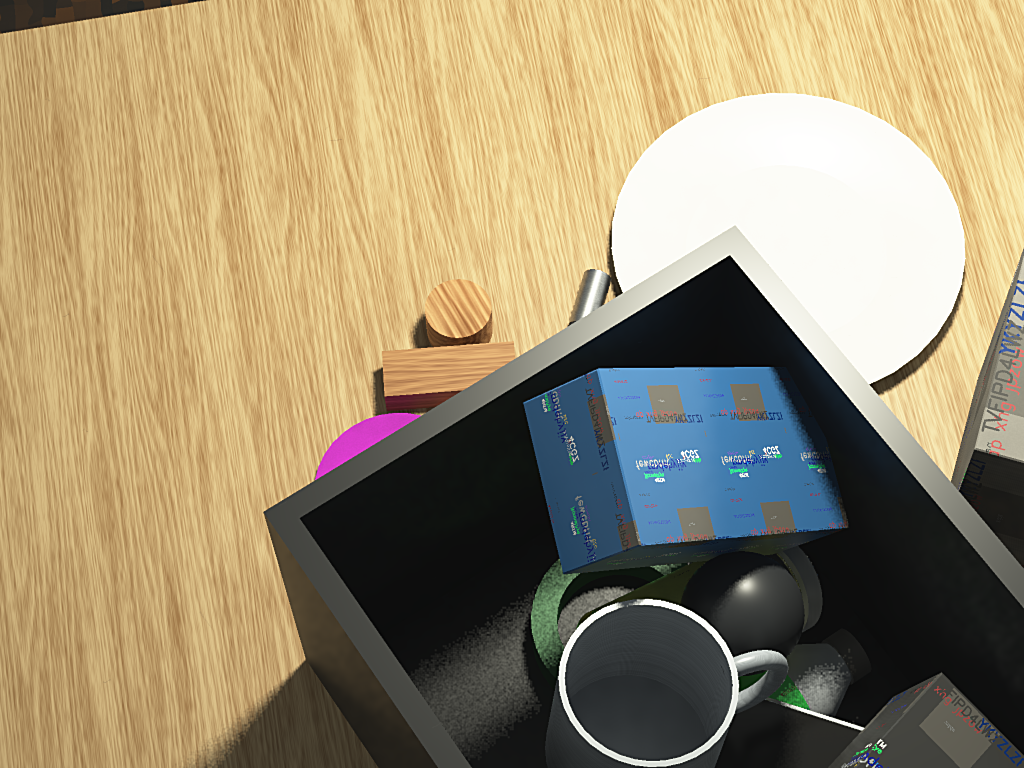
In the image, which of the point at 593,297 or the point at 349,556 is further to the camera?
the point at 593,297

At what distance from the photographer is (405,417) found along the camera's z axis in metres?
1.46

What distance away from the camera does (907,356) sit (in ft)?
4.77

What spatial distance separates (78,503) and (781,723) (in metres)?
0.46

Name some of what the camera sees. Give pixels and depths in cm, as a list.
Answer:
- ball (747, 603): 121.5 cm
- box (681, 466): 118.8 cm

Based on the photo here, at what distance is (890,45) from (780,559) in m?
0.43

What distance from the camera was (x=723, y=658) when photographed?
3.818ft

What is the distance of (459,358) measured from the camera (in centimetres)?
145.4

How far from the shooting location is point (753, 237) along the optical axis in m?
1.51

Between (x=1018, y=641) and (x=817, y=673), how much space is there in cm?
16.0

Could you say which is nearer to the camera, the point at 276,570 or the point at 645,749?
the point at 645,749

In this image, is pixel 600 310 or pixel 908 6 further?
pixel 908 6

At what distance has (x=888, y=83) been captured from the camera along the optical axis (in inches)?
61.60

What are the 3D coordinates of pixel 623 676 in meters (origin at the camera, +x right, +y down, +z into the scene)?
(0.060, 0.157, 1.246)

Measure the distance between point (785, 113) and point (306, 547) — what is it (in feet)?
1.73

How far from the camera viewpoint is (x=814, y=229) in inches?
59.46

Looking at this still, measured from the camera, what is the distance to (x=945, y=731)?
3.894 feet

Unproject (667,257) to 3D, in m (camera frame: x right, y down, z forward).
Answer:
(0.100, -0.081, 1.498)
